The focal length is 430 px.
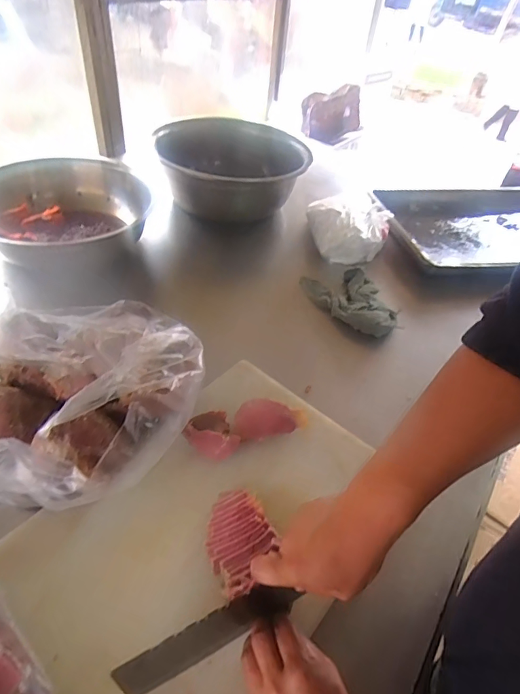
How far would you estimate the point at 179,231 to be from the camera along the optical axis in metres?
1.13

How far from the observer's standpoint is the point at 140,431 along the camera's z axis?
47.2 centimetres

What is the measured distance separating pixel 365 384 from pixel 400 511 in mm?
486

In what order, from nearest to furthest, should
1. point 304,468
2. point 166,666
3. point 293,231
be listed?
1. point 166,666
2. point 304,468
3. point 293,231

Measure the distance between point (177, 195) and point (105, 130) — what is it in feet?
1.62

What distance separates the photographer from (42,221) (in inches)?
36.13

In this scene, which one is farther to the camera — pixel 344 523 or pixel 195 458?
pixel 195 458

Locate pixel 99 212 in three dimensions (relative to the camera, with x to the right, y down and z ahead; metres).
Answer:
(-0.398, -0.332, 1.058)

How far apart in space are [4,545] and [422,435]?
1.499 feet

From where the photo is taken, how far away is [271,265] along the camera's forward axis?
46.26 inches

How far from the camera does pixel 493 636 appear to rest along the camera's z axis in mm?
332

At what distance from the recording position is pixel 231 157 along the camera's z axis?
1242mm

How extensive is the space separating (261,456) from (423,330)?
448mm

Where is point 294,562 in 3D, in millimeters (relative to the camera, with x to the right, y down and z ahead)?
(30, 187, 370)

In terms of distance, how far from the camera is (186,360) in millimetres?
571

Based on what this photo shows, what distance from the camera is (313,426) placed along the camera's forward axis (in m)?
0.61

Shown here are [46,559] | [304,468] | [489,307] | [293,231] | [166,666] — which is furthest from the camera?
[293,231]

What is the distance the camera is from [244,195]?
3.306ft

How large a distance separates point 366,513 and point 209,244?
92.9cm

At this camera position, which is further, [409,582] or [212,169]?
[212,169]

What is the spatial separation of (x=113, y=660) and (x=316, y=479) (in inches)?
11.93

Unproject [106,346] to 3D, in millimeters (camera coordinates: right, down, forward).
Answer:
(-192, 0, 534)

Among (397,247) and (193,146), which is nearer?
(397,247)
